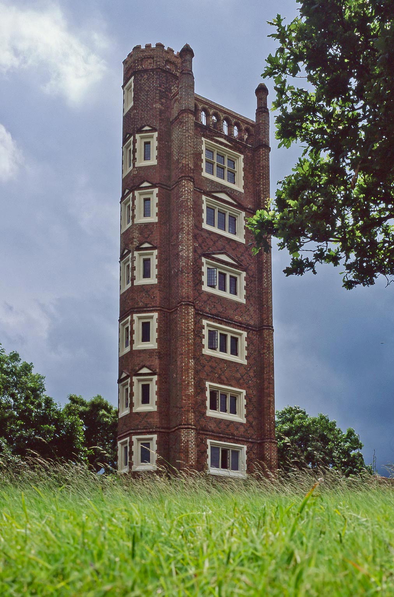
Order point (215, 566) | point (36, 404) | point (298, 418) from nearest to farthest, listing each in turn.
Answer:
point (215, 566) → point (36, 404) → point (298, 418)

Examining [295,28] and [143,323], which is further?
[143,323]

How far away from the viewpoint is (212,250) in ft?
117

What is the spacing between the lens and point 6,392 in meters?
43.0

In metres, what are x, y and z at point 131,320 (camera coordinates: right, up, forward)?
(-3.48, -1.18, 33.81)

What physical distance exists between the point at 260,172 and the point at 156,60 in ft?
29.8

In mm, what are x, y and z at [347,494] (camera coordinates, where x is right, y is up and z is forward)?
(2434, -3165, 10359)

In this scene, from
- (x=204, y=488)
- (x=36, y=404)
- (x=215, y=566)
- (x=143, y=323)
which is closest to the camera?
(x=215, y=566)

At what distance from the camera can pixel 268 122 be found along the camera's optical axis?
4106 cm

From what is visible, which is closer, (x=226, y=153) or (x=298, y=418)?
(x=226, y=153)

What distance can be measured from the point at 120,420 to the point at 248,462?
276 inches

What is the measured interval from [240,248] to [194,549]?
103 ft

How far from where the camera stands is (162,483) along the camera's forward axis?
1230 centimetres

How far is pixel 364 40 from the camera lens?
1605 centimetres

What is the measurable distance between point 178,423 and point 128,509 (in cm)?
2375

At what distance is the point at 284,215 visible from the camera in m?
17.3

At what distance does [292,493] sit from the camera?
10703 mm

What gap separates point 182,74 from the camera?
3703 centimetres

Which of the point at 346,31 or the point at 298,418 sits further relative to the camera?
the point at 298,418

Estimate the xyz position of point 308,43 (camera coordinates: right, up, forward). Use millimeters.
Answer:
(2867, 6528, 16406)

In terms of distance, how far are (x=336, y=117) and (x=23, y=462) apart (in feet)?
37.6

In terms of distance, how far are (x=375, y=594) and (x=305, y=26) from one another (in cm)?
1472

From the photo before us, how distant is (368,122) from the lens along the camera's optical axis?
1605 cm
